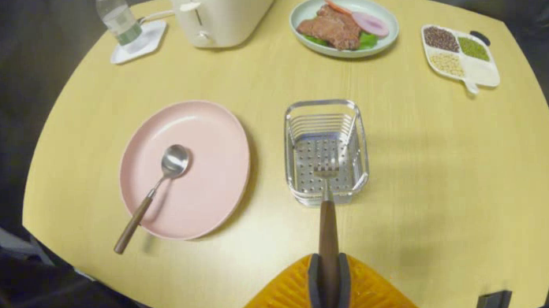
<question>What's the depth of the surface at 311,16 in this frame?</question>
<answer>43.3 cm</answer>
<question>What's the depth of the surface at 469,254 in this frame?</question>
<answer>24.6 cm</answer>
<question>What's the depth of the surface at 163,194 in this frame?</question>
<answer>35.3 cm</answer>
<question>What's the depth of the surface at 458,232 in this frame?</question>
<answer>26.2 cm</answer>
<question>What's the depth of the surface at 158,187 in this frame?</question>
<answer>35.6 cm</answer>
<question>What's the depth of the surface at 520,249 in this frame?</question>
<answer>22.4 cm</answer>
